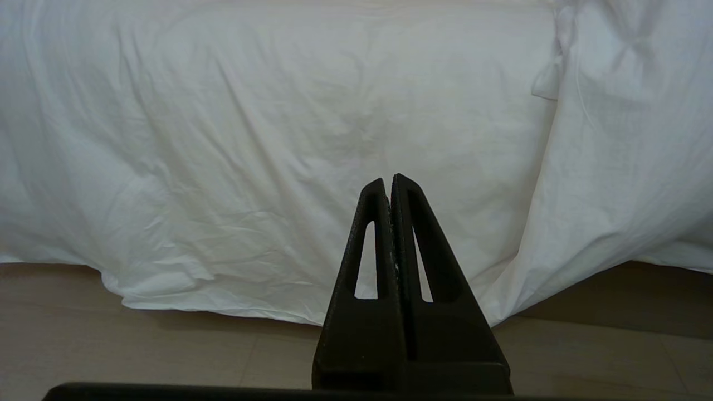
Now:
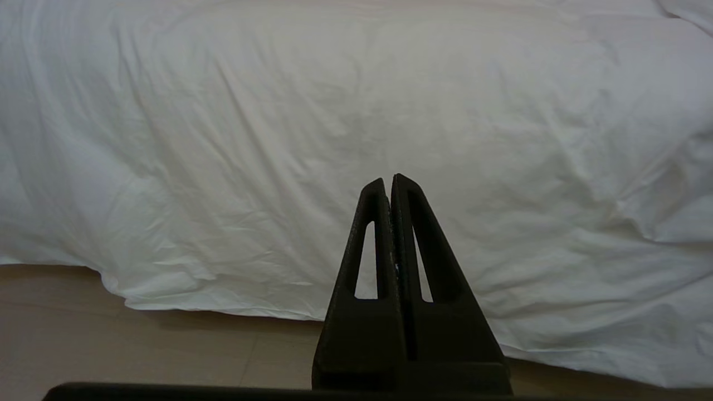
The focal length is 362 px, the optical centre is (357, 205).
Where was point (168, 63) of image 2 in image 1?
[169, 61]
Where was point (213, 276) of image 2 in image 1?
[211, 276]
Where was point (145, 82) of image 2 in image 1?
[146, 81]
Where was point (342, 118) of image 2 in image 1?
[342, 117]
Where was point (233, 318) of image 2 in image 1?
[232, 318]
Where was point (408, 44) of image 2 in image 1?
[408, 44]
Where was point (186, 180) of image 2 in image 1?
[186, 179]
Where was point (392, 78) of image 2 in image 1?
[392, 78]
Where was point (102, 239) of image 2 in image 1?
[101, 238]
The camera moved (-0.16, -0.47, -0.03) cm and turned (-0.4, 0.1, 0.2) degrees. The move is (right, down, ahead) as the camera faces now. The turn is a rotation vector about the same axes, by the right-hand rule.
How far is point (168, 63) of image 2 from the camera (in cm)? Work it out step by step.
Same point in image 1: (169, 61)
Lens distortion: small
Without the rotation = (169, 61) rotated by (0.4, -0.1, -0.2) degrees = (167, 59)
Disparity in y = 59 - 63 = -4 px, too small to triangulate
Depth: about 48.6 cm
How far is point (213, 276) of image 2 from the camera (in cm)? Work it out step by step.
Same point in image 1: (211, 276)
Lens distortion: small
Without the rotation = (211, 276) rotated by (0.4, -0.1, -0.2) degrees = (211, 274)
Disparity in x = 211 - 213 = -2 px, too small to triangulate
Depth: about 55.9 cm
